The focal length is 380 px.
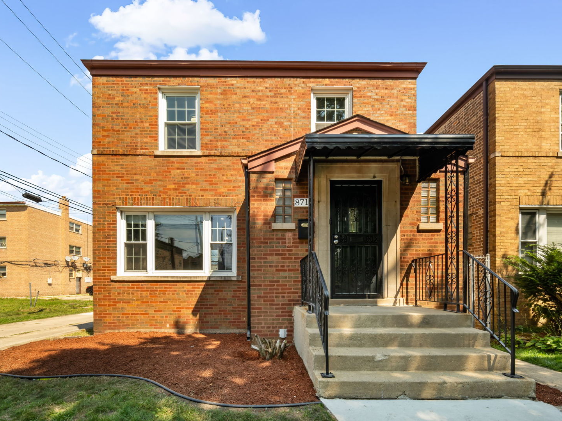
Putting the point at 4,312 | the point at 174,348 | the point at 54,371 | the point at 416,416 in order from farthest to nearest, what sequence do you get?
the point at 4,312 > the point at 174,348 > the point at 54,371 > the point at 416,416

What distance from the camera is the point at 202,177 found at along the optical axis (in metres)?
8.22

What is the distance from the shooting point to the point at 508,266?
26.2 ft

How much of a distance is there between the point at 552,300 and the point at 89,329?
993cm

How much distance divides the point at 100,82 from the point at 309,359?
7342 millimetres

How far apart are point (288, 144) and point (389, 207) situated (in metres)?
2.23

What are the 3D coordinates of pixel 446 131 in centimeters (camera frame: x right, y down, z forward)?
(475, -226, 1087)

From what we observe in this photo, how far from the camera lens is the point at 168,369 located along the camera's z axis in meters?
5.18

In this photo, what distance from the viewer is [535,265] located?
7908mm

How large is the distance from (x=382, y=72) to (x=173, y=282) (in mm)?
6608

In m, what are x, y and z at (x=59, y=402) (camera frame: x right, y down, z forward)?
(-2.44, 2.13, 4.11)

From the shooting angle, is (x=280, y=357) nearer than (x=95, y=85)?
Yes

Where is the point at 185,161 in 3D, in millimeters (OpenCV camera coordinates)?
(-2111, -1070, 8231)

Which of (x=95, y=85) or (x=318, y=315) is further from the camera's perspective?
(x=95, y=85)

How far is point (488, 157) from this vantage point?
329 inches

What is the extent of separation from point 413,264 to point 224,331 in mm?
4098

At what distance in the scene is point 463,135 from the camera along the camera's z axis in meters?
5.33

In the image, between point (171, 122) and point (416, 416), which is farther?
point (171, 122)

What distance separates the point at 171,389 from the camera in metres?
4.44

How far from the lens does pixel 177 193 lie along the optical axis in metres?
8.18

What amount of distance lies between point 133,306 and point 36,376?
9.94 ft

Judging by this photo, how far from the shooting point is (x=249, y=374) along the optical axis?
4947 millimetres

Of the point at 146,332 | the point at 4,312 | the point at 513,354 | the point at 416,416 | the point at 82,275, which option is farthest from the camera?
the point at 82,275
